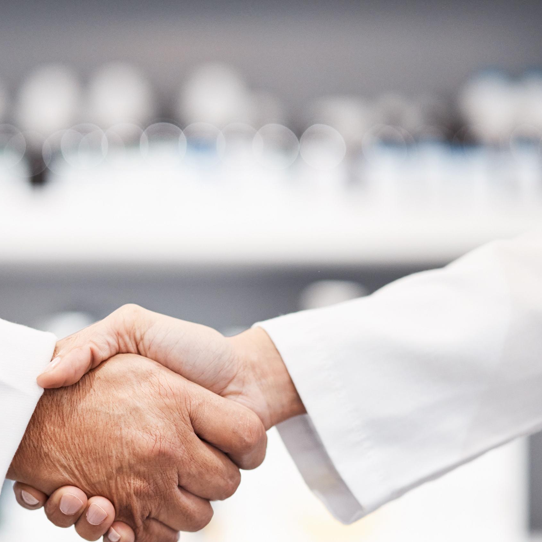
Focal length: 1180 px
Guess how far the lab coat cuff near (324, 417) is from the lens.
68.1 cm

